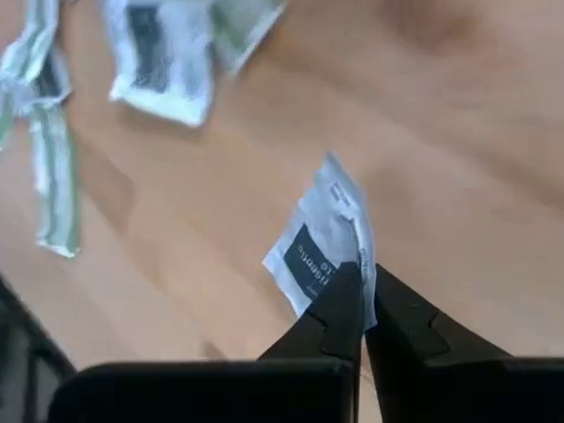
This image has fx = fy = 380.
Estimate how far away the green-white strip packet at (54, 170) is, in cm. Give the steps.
True size ≈ 8.3 cm
Endpoints: (51, 108), (59, 254)
Apparent size = √((59 − 51)² + (254 − 108)²) = 146 px
Distance = focal length × true size ÷ apparent size = 380 × 8.3 ÷ 146 = 21.6 cm
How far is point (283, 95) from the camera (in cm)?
14.3
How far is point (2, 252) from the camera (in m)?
0.259
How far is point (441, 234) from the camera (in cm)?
12.2
